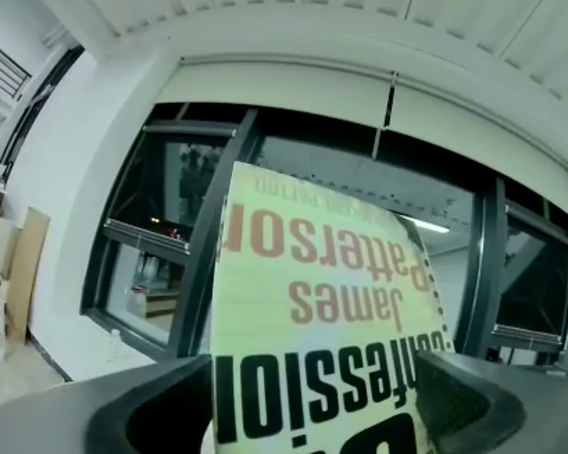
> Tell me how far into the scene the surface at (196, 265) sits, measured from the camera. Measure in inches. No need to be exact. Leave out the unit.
42
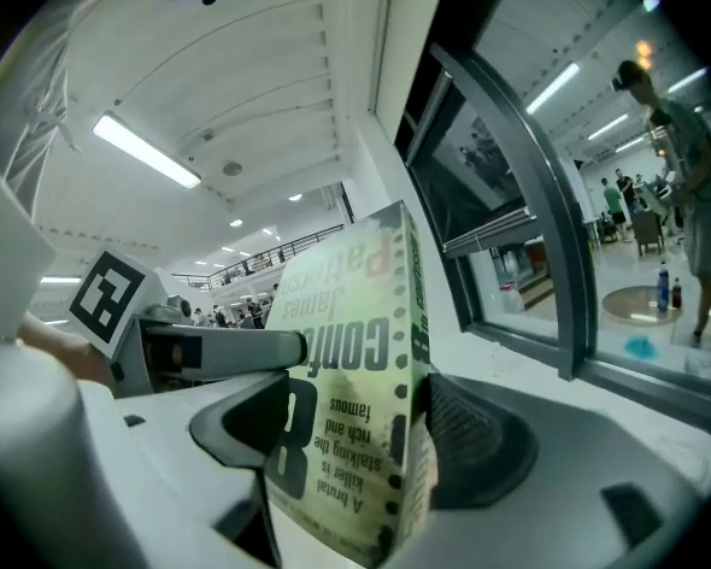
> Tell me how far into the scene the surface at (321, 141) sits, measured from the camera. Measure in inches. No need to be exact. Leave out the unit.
76
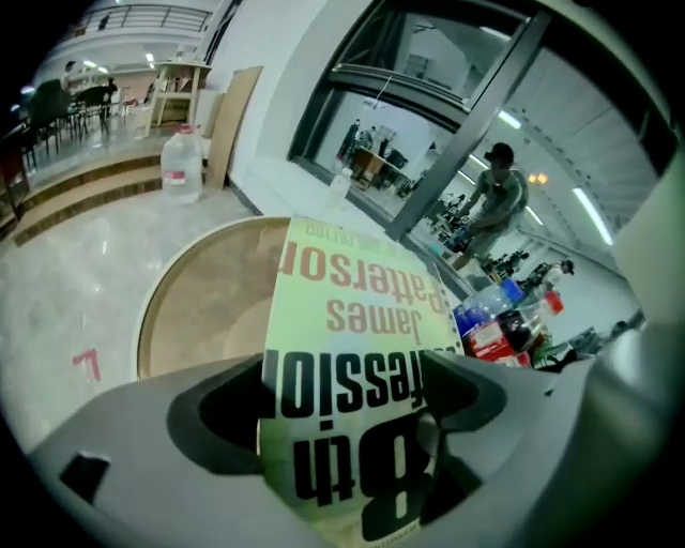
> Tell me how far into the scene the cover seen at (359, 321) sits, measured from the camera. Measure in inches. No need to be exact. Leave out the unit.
4
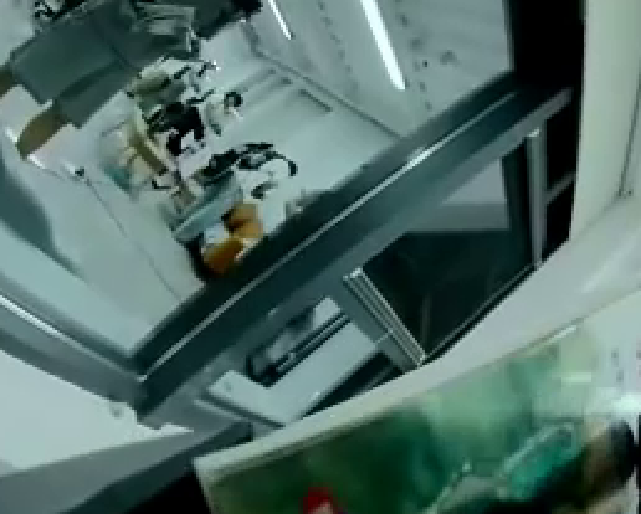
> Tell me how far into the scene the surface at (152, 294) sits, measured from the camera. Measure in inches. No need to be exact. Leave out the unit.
101
